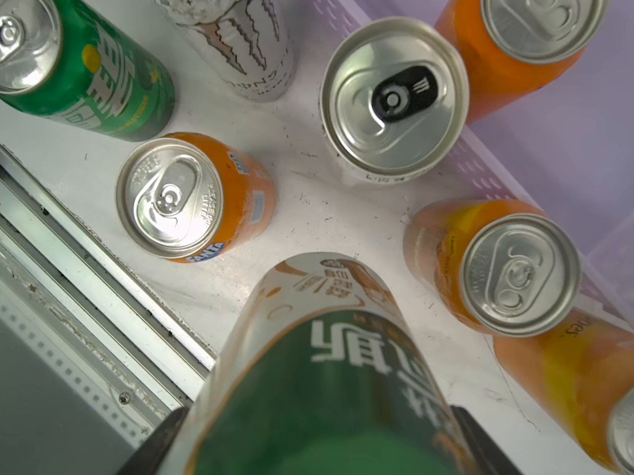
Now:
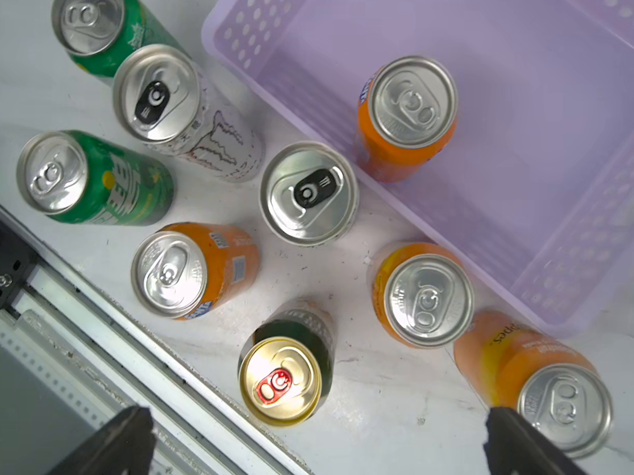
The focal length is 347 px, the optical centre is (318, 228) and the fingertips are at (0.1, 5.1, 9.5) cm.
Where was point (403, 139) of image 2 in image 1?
[520, 50]
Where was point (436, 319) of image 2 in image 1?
[524, 300]
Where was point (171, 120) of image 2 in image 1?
out of view
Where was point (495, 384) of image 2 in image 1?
[574, 388]
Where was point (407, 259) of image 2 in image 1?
[498, 218]
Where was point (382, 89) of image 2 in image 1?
out of view
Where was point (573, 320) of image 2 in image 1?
out of view
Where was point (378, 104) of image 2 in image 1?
out of view
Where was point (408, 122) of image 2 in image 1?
[532, 24]
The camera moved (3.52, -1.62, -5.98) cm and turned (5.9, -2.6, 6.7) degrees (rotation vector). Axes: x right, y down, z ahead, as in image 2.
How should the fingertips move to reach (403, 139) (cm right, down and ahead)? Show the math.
Match in image 1: (520, 50)
Lens distortion: small
Corrected for the turn = (520, 50) rotated by (-5.9, 2.6, -6.7) degrees = (511, 67)
Parallax in x = 511 - 403 = 108 px
Pixels from centre = 511 - 318 = 193 px
Depth = (focal length · move right - pixels from centre · move ahead) / parallax = (347 · 3.52 - 193 · (-5.98)) / 108 = (1221.44 - (-1154.14)) / 108 = 2375.58 / 108 = 22.0 cm
Right of the camera ≈ 5.4 cm
Down from the camera ≈ -5.2 cm
Offset = (right, down, depth) - fingertips = (5.4, -5.2, 22.0) - (0.1, 5.1, 9.5) = (5.3, -10.3, 12.5) cm
Between the fingers? no
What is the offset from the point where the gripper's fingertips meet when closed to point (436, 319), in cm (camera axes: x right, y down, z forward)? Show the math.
Match in image 1: (524, 300)
Lens distortion: small
Corrected for the turn = (524, 300) rotated by (-5.9, 2.6, -6.7) degrees = (561, 314)
Parallax in x = 561 - 436 = 125 px
Pixels from centre = 561 - 318 = 243 px
Depth = (focal length · move right - pixels from centre · move ahead) / parallax = (347 · 3.52 - 243 · (-5.98)) / 125 = (1221.44 - (-1453.14)) / 125 = 2674.58 / 125 = 21.4 cm
Right of the camera ≈ 7.3 cm
Down from the camera ≈ 5.2 cm
Offset = (right, down, depth) - fingertips = (7.3, 5.2, 21.4) - (0.1, 5.1, 9.5) = (7.2, 0.1, 11.9) cm
Between the fingers? no
